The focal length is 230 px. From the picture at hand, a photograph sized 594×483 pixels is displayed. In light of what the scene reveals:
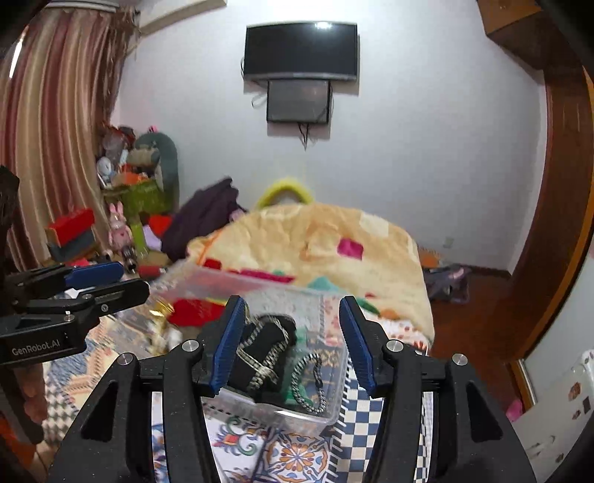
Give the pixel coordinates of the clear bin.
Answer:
(316,420)

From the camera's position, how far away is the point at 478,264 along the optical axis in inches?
59.69

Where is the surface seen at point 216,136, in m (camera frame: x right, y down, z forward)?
(-0.535, -0.798, 1.475)

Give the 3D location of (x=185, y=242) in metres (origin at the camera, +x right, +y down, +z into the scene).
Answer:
(-0.399, -0.015, 0.816)

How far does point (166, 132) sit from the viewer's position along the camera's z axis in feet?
4.931

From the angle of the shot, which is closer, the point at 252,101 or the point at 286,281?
the point at 286,281

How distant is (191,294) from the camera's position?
34.4 cm

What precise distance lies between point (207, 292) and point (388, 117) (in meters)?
1.468

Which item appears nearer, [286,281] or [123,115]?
[286,281]

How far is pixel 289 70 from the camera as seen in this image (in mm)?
1122

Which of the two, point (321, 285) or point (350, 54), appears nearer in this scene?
point (321, 285)

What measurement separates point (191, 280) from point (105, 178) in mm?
1748

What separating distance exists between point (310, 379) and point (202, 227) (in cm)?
73.4

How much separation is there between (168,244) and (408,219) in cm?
150.9

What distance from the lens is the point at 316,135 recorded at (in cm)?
137.0

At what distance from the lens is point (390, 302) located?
0.506 metres

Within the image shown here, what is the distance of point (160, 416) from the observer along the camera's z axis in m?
0.175

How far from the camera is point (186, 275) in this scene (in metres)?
0.328
